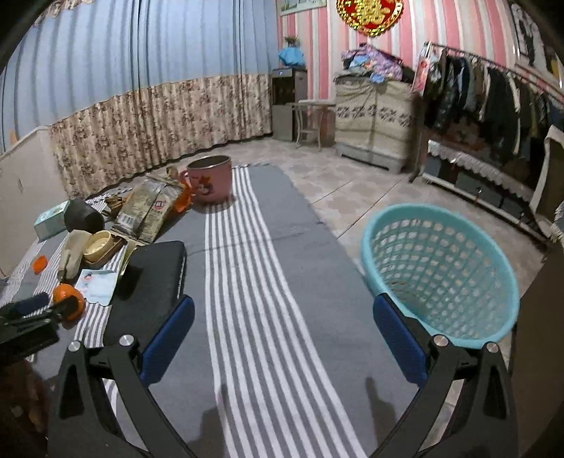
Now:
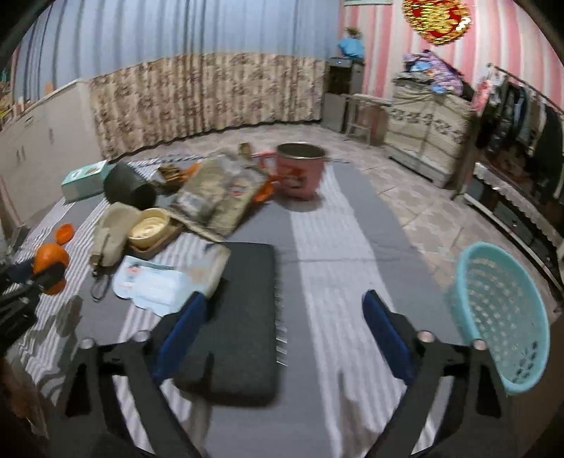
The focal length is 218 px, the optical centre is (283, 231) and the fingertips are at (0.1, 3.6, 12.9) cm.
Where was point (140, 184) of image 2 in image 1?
[90, 212]
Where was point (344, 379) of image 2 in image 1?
[228, 337]
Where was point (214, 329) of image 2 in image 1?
[127, 304]
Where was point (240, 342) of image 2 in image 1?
[144, 311]
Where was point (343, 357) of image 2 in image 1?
[230, 320]
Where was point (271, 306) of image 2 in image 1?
[170, 283]
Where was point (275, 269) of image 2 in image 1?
[182, 258]
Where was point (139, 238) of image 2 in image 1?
[90, 253]
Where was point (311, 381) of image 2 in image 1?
[201, 341]
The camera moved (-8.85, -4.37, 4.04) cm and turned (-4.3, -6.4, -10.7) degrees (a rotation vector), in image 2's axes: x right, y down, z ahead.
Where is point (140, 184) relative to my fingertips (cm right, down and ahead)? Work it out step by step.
Match in image 1: (90, 212)
Lens distortion: too large to triangulate
Depth ~ 23.4 cm
Right of the camera ~ -18.5 cm
Down from the camera ~ -6.1 cm
Offset = (right, down, depth) - fingertips = (-18.5, -6.1, 23.4) - (0.1, 3.6, 12.9) = (-18.6, -9.7, 10.5) cm
Between the fingers? no
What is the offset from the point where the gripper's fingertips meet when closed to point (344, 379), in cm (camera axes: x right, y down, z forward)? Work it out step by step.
Match in image 1: (228, 337)
Lens distortion: too large to triangulate
Depth ~ 13.5 cm
Right of the camera ~ 4.7 cm
Down from the camera ~ 11.5 cm
Offset = (right, down, depth) - fingertips = (4.7, 11.5, 13.5) - (0.1, 3.6, 12.9) = (4.6, 7.9, 0.6) cm
Between the fingers? no
